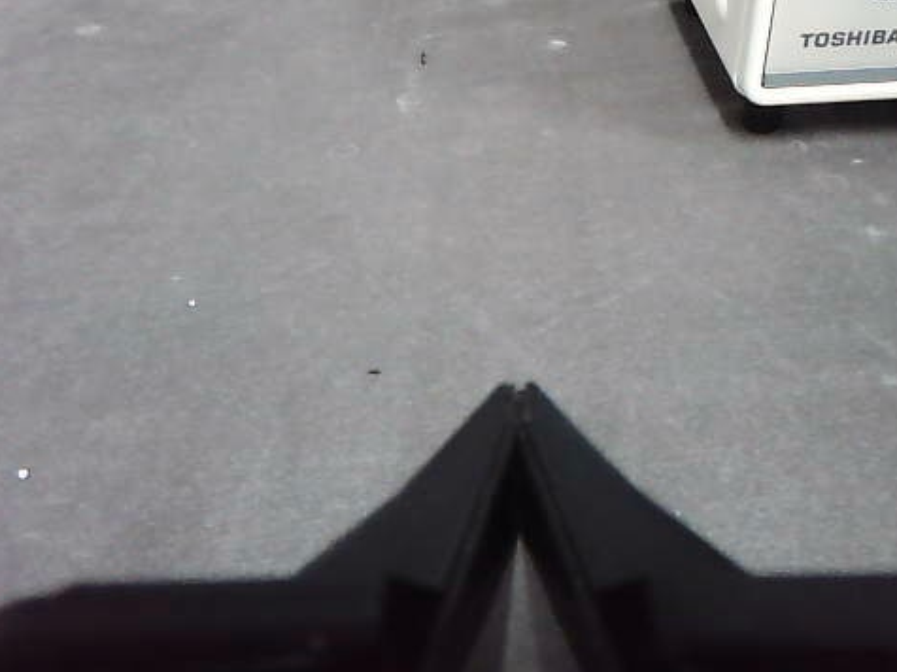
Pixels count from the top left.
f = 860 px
- Please say distance from gripper finger tip until the TOSHIBA lettering near [850, 40].
A) 0.29 m
B) 0.15 m
- A)
